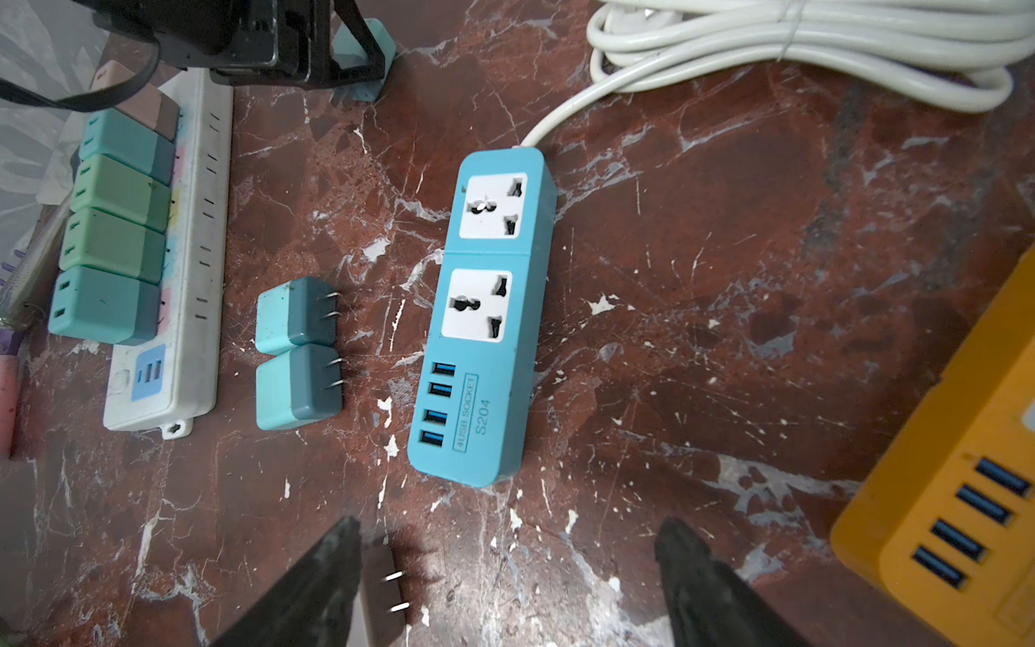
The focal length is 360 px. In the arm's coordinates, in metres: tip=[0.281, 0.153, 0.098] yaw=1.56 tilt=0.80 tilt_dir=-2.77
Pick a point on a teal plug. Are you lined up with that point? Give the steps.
Teal plug: at (299, 380)
Going straight down, the gripper lands at: (573, 487)
Gap right in the picture ~ -0.156 m
Gap up in the picture ~ 0.050 m
Picture right, in the arm's axes = (cos(yaw), sin(yaw)) = (cos(1.56), sin(1.56)) = (0.011, 1.000)
Picture up, in the arm's axes = (-sin(yaw), cos(yaw)) = (-1.000, 0.011)
Move = gap right * picture right + gap up * picture up = -0.156 * (0.011, 1.000) + 0.050 * (-1.000, 0.011) = (-0.052, -0.155) m
Target = tip + move = (0.281, 0.153) + (-0.052, -0.155) = (0.229, -0.002) m
Length of the move = sqrt((-0.052)**2 + (-0.155)**2) = 0.163 m
Lined up (within 0.02 m)? 0.163 >= 0.02, so no
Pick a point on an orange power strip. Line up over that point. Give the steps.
Orange power strip: at (932, 533)
Going straight down, the gripper lands at: (573, 487)
Gap right in the picture ~ 0.116 m
Gap up in the picture ~ -0.004 m
Picture right, in the arm's axes = (cos(yaw), sin(yaw)) = (cos(1.56), sin(1.56)) = (0.011, 1.000)
Picture up, in the arm's axes = (-sin(yaw), cos(yaw)) = (-1.000, 0.011)
Move = gap right * picture right + gap up * picture up = 0.116 * (0.011, 1.000) + (-0.004) * (-1.000, 0.011) = (0.005, 0.116) m
Target = tip + move = (0.281, 0.153) + (0.005, 0.116) = (0.286, 0.269) m
Length of the move = sqrt(0.005**2 + 0.116**2) = 0.116 m
Lined up before moving (within 0.02 m)? 0.116 >= 0.02, so no
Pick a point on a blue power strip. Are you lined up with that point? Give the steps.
Blue power strip: at (465, 446)
Going straight down, the gripper lands at: (573, 487)
Gap right in the picture ~ -0.043 m
Gap up in the picture ~ 0.018 m
Picture right, in the arm's axes = (cos(yaw), sin(yaw)) = (cos(1.56), sin(1.56)) = (0.011, 1.000)
Picture up, in the arm's axes = (-sin(yaw), cos(yaw)) = (-1.000, 0.011)
Move = gap right * picture right + gap up * picture up = -0.043 * (0.011, 1.000) + 0.018 * (-1.000, 0.011) = (-0.018, -0.043) m
Target = tip + move = (0.281, 0.153) + (-0.018, -0.043) = (0.263, 0.110) m
Length of the move = sqrt((-0.018)**2 + (-0.043)**2) = 0.047 m
Lined up (within 0.02 m)? 0.047 >= 0.02, so no
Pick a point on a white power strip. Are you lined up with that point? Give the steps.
White power strip: at (163, 373)
Going straight down, the gripper lands at: (573, 487)
Gap right in the picture ~ -0.282 m
Gap up in the picture ~ 0.060 m
Picture right, in the arm's axes = (cos(yaw), sin(yaw)) = (cos(1.56), sin(1.56)) = (0.011, 1.000)
Picture up, in the arm's axes = (-sin(yaw), cos(yaw)) = (-1.000, 0.011)
Move = gap right * picture right + gap up * picture up = -0.282 * (0.011, 1.000) + 0.060 * (-1.000, 0.011) = (-0.063, -0.281) m
Target = tip + move = (0.281, 0.153) + (-0.063, -0.281) = (0.218, -0.128) m
Length of the move = sqrt((-0.063)**2 + (-0.281)**2) = 0.288 m
Lined up (within 0.02 m)? 0.288 >= 0.02, so no
